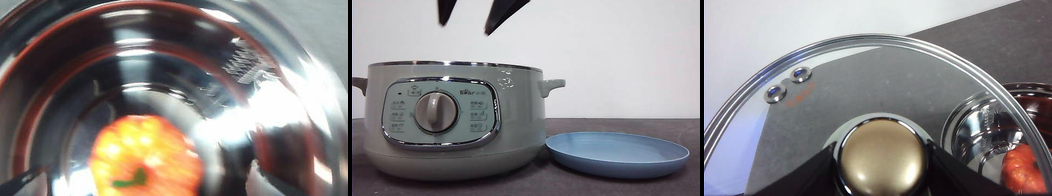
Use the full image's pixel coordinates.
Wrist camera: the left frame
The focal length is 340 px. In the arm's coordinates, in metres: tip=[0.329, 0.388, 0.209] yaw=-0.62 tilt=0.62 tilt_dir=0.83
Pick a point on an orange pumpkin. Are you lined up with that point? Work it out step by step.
Orange pumpkin: pixel (145, 170)
Spot straight below the gripper: (135, 180)
Error right in the image ~ 0.006 m
Error up in the image ~ 0.007 m
Image right, in the arm's axes = (cos(yaw), sin(yaw)) = (cos(-0.62), sin(-0.62)) = (0.814, -0.581)
Image up, in the arm's axes = (-sin(yaw), cos(yaw)) = (0.581, 0.814)
Move = error right * image right + error up * image up = 0.006 * (0.814, -0.581) + 0.007 * (0.581, 0.814) = (0.009, 0.002) m
New position = tip + move = (0.329, 0.388) + (0.009, 0.002) = (0.338, 0.390) m
Length of the move = sqrt(0.009**2 + 0.002**2) = 0.009 m
Lined up (within 0.02 m)? 0.009 < 0.02, so yes
